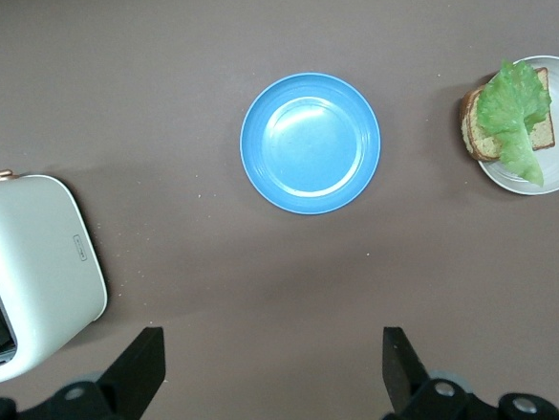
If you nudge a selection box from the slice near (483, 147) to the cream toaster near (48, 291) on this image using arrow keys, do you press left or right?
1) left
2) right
1) left
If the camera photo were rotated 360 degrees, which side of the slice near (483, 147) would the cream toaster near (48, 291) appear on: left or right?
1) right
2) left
2) left
